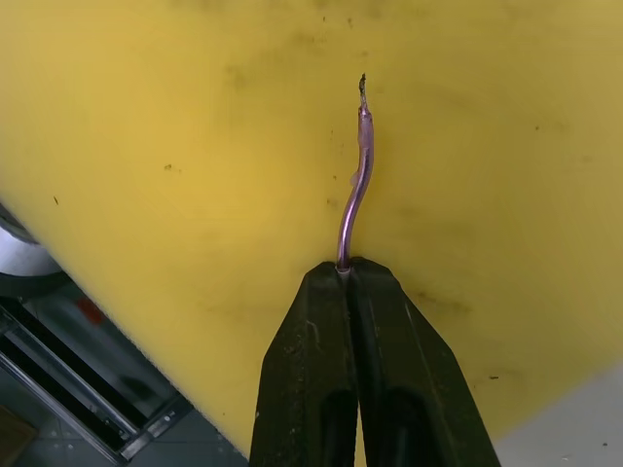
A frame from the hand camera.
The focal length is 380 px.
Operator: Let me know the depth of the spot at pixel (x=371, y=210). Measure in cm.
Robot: Approx. 9.2 centimeters.
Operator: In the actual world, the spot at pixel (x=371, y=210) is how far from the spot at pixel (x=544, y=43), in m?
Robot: Approx. 0.053 meters.
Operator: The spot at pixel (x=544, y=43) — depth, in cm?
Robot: Approx. 8.2 centimeters.
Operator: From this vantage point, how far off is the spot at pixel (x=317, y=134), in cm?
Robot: Approx. 9.0 centimeters.
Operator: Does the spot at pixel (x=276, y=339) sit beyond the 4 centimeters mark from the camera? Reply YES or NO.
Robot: YES.
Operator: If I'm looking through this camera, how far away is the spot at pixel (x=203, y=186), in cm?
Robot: Approx. 9.5 centimeters.
